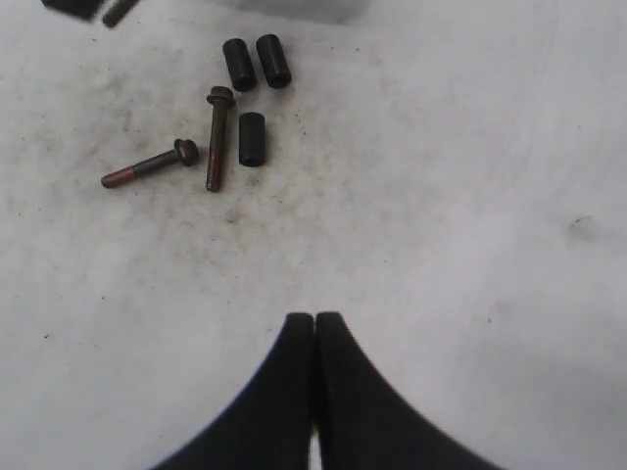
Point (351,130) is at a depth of 0.32 m.
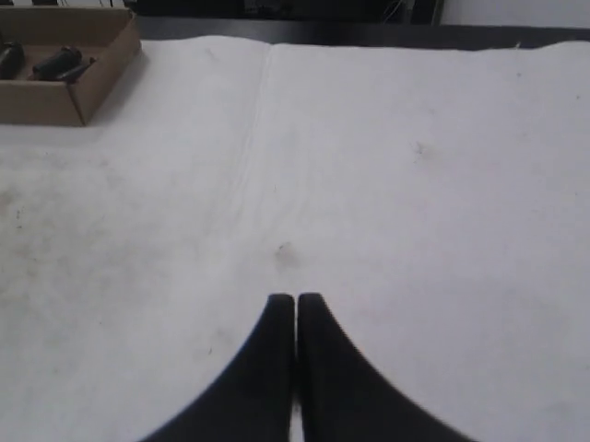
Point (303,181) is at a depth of 0.33 m.
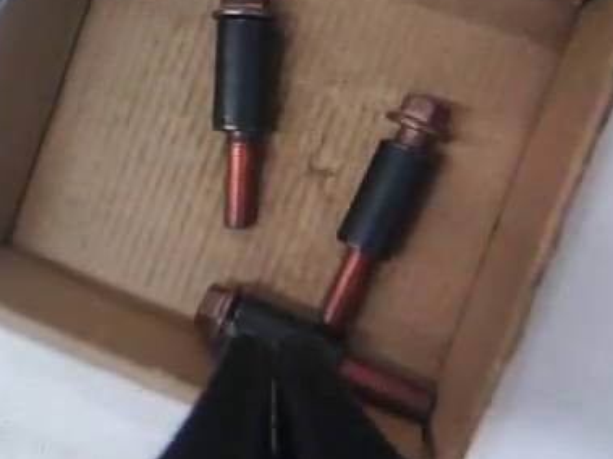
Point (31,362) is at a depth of 0.27 m.
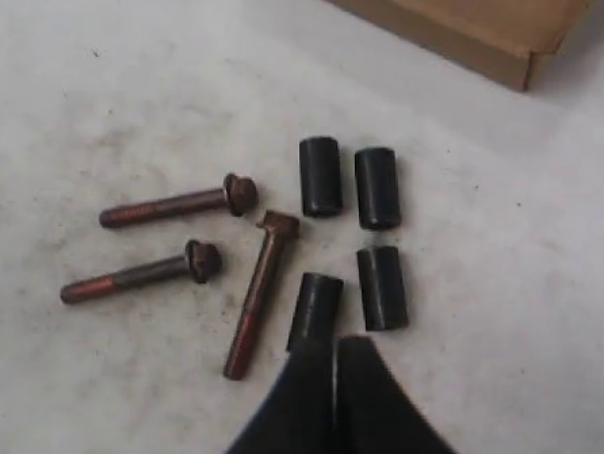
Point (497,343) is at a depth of 0.27 m.
